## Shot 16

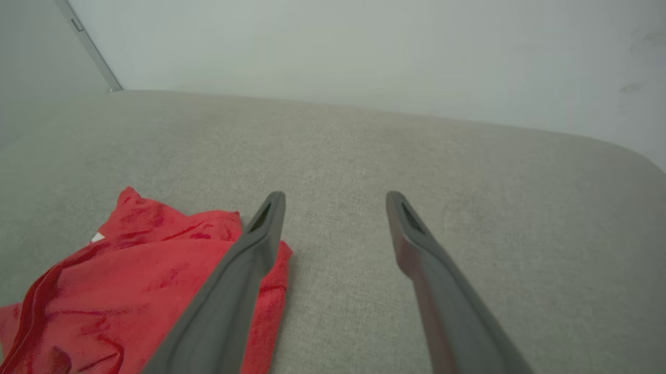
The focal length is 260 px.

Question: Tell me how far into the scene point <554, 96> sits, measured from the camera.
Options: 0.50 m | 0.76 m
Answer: 0.50 m

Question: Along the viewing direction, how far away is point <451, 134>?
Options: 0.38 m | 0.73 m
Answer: 0.38 m

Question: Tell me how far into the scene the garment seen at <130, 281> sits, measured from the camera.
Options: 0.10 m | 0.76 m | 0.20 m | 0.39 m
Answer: 0.20 m

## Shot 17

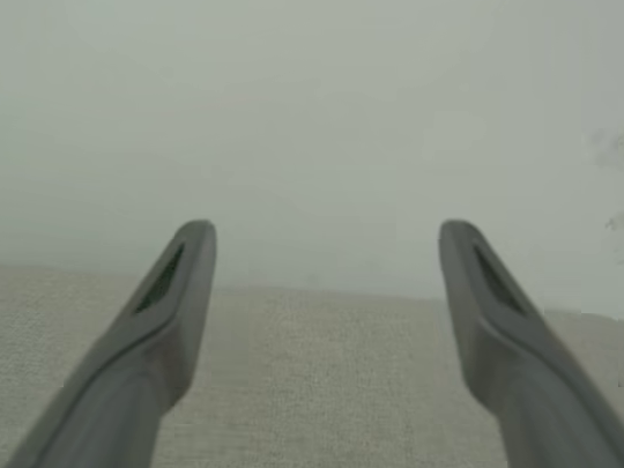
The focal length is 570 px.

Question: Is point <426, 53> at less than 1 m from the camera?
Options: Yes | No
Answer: Yes

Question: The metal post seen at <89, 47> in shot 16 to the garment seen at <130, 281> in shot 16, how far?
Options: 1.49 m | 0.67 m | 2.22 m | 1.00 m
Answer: 1.00 m

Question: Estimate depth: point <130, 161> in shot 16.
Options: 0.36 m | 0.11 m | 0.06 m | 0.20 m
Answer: 0.36 m

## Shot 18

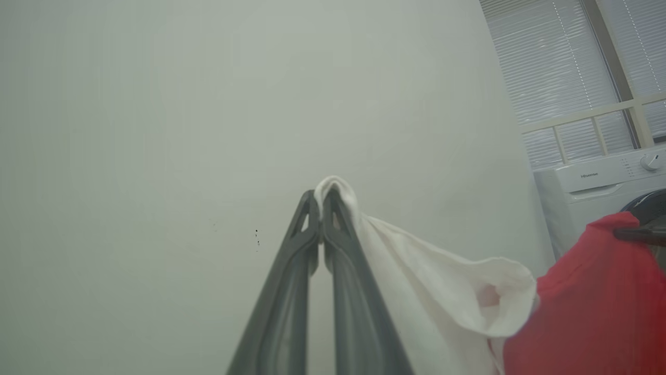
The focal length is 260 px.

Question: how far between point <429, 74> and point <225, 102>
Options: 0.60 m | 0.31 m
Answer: 0.60 m

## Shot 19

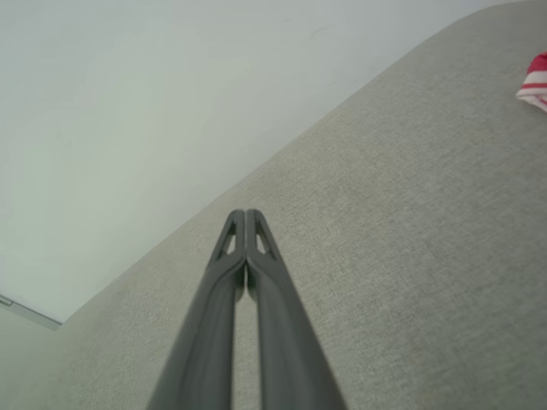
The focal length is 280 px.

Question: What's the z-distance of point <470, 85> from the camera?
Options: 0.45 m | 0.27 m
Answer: 0.27 m

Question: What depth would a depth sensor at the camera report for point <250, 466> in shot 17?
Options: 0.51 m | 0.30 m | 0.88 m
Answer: 0.30 m

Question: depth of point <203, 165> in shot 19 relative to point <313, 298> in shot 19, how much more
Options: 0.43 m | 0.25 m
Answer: 0.43 m

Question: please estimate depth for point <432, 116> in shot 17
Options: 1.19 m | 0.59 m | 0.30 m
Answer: 0.59 m

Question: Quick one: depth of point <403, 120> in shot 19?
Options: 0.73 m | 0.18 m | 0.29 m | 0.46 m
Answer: 0.29 m

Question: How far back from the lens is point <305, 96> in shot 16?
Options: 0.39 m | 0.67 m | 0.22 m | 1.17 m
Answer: 0.67 m

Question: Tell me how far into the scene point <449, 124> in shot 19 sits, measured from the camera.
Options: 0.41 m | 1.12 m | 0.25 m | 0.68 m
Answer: 0.25 m

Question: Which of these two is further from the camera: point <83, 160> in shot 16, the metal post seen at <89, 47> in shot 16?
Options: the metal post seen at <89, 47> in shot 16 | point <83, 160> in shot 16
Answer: the metal post seen at <89, 47> in shot 16

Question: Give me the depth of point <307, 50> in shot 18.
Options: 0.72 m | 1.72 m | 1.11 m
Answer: 0.72 m

